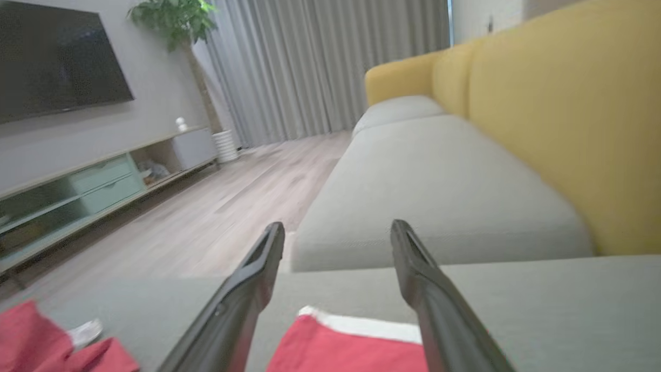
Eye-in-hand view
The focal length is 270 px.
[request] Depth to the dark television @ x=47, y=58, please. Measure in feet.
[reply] 5.9 ft.
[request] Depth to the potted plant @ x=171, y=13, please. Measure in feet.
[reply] 8.8 ft.
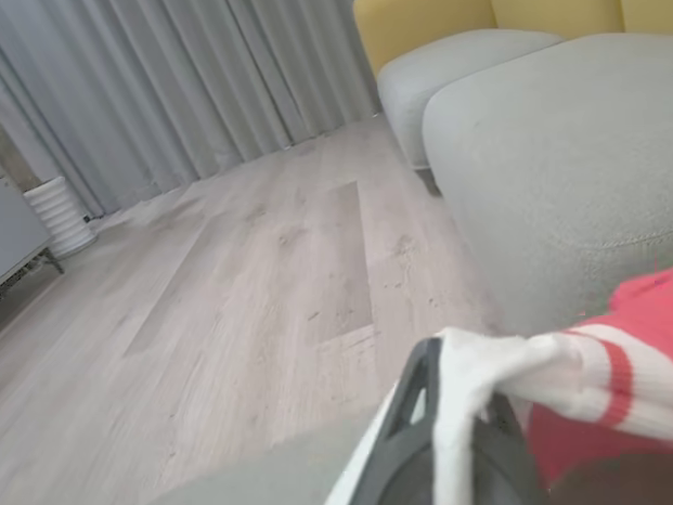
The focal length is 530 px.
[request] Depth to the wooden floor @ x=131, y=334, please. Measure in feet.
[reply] 5.5 ft.
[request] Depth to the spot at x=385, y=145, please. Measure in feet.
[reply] 8.5 ft.
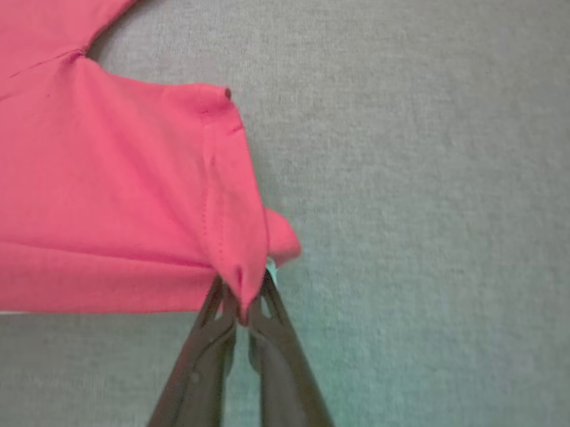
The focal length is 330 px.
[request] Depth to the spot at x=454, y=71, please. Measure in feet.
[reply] 0.7 ft.
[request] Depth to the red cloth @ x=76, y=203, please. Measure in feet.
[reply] 0.5 ft.
